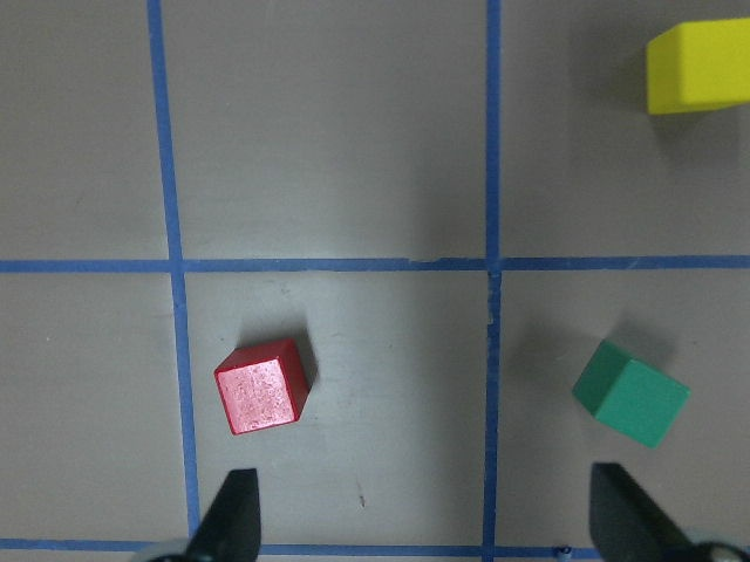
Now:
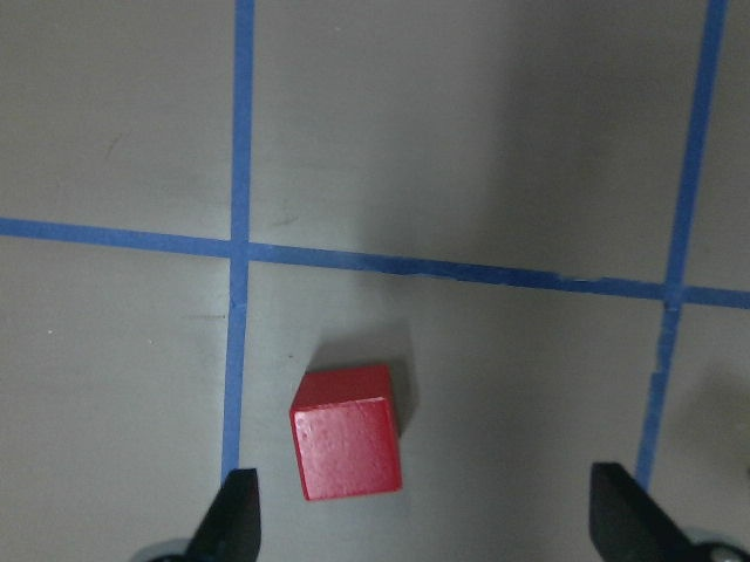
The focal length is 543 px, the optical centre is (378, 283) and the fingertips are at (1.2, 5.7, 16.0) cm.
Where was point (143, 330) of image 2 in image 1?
[115, 331]
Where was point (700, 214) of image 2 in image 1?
[503, 206]
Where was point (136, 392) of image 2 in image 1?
[114, 376]
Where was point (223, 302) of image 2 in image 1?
[169, 305]
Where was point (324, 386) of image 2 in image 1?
[243, 356]
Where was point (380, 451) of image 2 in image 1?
[281, 394]
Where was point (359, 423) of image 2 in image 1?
[264, 375]
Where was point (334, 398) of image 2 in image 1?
[247, 361]
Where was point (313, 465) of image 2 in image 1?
[235, 409]
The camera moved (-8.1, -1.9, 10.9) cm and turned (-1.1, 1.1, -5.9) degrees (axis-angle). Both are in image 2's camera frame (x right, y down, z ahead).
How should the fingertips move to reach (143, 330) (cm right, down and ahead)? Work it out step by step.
Match in image 1: (115, 331)
Lens distortion: small
Corrected for the turn = (115, 331) rotated by (1.1, -1.1, 5.9) degrees = (99, 293)
Shift in x = 99 − 143 = -44 px
Pixels from centre = 99 − 378 = -279 px
Depth = (focal length × move right − pixels from centre × move ahead) / shift = (543 × (-8.1) − (-279) × 10.9) / (-44) = (-4398.3 − (-3041.1)) / (-44) = -1357.2 / (-44) = 30.8 cm
Right of the camera = (x − centre x) × depth / focal length = (143 − 378) × 30.8 / 543 = -13.3 cm
Down from the camera = (y − centre y) × depth / focal length = (330 − 283) × 30.8 / 543 = 2.7 cm
Offset = (right, down, depth) − fingertips = (-13.3, 2.7, 30.8) − (1.2, 5.7, 16.0) = (-14.5, -3.0, 14.8) cm
Between the fingers? no
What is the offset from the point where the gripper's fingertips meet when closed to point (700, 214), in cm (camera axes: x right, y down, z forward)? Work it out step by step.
Match in image 1: (503, 206)
Lens distortion: small
Corrected for the turn = (503, 206) rotated by (1.1, -1.1, 5.9) degrees = (500, 208)
Shift in x = 500 − 700 = -200 px
Pixels from centre = 500 − 378 = 122 px
Depth = (focal length × move right − pixels from centre × move ahead) / shift = (543 × (-8.1) − 122 × 10.9) / (-200) = (-4398.3 − 1329.8) / (-200) = -5728.1 / (-200) = 28.6 cm
Right of the camera = (x − centre x) × depth / focal length = (700 − 378) × 28.6 / 543 = 17.0 cm
Down from the camera = (y − centre y) × depth / focal length = (214 − 283) × 28.6 / 543 = -3.6 cm
Offset = (right, down, depth) − fingertips = (17.0, -3.6, 28.6) − (1.2, 5.7, 16.0) = (15.8, -9.3, 12.6) cm
Between the fingers? no
